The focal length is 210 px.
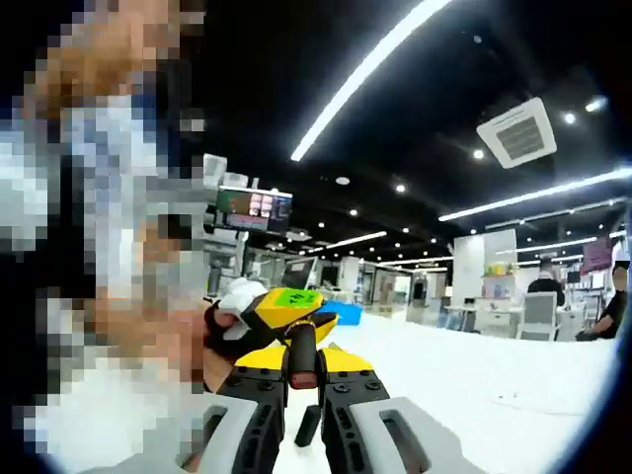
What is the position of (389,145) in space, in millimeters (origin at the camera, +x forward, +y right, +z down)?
(2641, 1196, -1515)

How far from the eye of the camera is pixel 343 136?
270.3 cm

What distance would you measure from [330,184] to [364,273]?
2626mm

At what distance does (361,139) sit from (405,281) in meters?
4.03

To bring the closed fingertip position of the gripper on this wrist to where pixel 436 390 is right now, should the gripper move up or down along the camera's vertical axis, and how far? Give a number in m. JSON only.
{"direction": "down", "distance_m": 0.178}

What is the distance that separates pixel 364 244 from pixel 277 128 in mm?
3783

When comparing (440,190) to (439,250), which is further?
(439,250)

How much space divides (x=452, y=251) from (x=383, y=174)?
3392 mm

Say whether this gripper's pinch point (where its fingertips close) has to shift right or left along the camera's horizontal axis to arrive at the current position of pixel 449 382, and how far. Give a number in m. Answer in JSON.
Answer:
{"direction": "right", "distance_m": 0.245}

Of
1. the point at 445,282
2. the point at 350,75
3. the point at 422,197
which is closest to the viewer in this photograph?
the point at 350,75

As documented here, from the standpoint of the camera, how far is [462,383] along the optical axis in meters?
0.24

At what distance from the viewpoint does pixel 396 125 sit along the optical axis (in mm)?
2243

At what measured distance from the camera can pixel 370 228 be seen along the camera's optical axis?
5388 mm

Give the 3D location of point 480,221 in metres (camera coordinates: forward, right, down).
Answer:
(3.675, 4.083, -0.632)

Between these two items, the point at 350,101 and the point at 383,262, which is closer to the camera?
the point at 350,101

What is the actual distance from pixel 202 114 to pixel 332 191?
2888 millimetres

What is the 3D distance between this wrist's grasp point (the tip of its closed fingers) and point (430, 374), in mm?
349

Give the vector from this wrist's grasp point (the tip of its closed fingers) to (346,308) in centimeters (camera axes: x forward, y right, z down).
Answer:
(82.0, 16.7, 23.1)

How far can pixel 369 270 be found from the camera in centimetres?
538.8

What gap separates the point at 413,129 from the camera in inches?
86.87

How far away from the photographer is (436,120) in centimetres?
190.9

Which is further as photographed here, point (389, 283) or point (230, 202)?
point (389, 283)

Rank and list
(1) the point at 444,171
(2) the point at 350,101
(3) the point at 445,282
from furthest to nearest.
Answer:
(3) the point at 445,282
(1) the point at 444,171
(2) the point at 350,101

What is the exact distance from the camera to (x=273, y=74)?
5.826 feet

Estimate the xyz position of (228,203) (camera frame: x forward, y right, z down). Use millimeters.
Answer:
(1680, -689, -382)

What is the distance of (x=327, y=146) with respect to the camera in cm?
297.1

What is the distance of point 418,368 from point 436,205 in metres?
4.34
